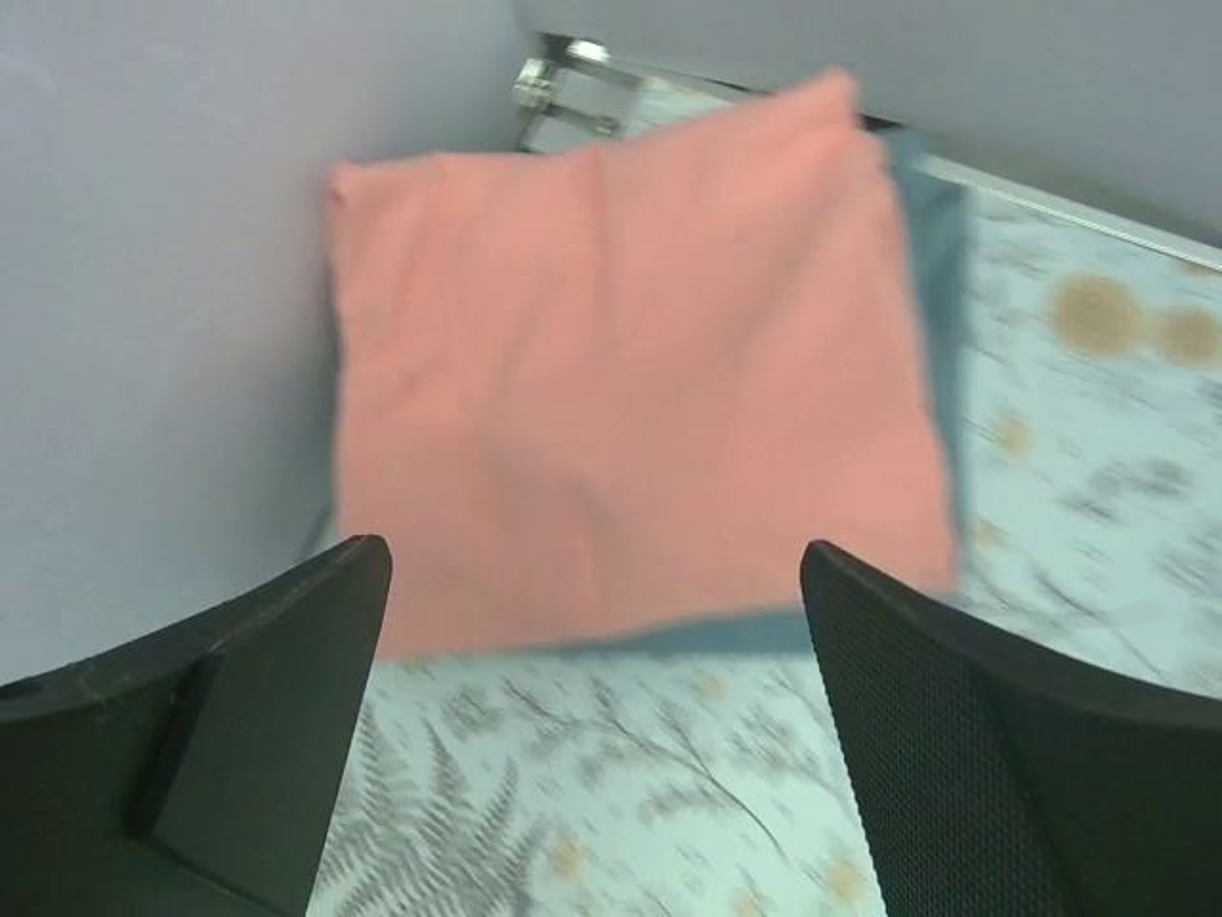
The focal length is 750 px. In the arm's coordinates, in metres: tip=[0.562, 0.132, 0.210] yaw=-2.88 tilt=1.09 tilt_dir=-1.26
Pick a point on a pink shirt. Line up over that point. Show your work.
Pink shirt: at (631, 383)
Where the gripper would land: (634, 590)
Gap right in the picture ~ 0.000 m
Gap up in the picture ~ 0.081 m
Picture right, in the arm's axes = (cos(yaw), sin(yaw)) = (cos(-2.88), sin(-2.88)) = (-0.966, -0.259)
Picture up, in the arm's axes = (-sin(yaw), cos(yaw)) = (0.259, -0.966)
Move = gap right * picture right + gap up * picture up = 0.000 * (-0.966, -0.259) + 0.081 * (0.259, -0.966) = (0.021, -0.078) m
Target = tip + move = (0.562, 0.132) + (0.021, -0.078) = (0.583, 0.054) m
Length of the move = sqrt(0.021**2 + (-0.078)**2) = 0.081 m
Lined up before the move (within 0.02 m)? 0.081 >= 0.02, so no
